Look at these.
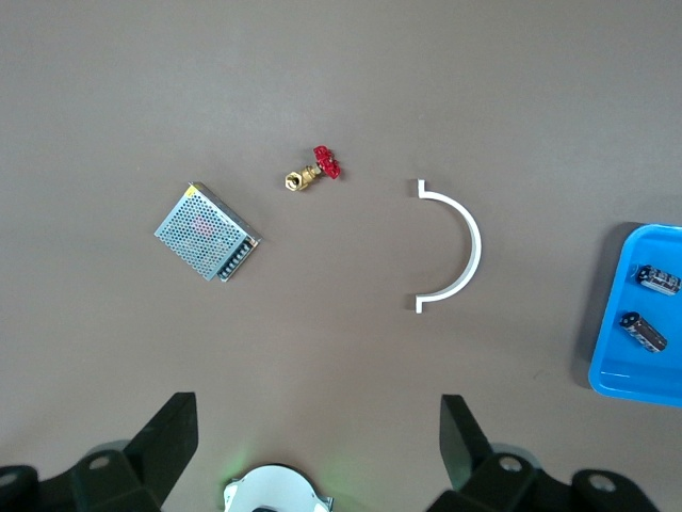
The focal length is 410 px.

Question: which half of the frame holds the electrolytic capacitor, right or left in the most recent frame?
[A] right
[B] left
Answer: [A] right

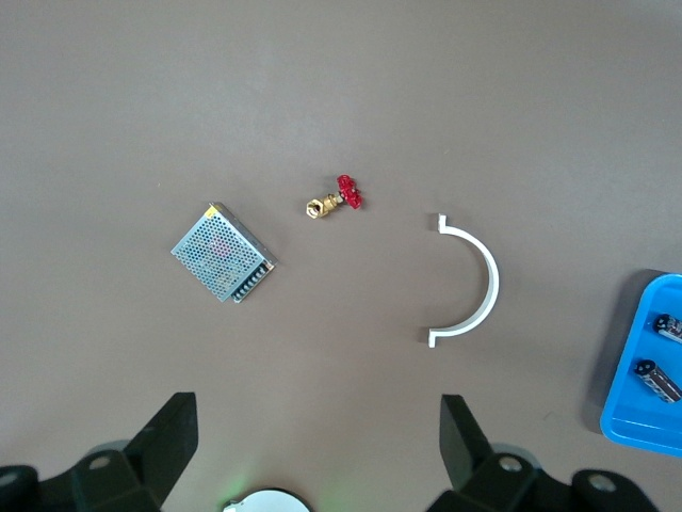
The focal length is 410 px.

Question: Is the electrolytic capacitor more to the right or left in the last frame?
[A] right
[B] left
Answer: [A] right

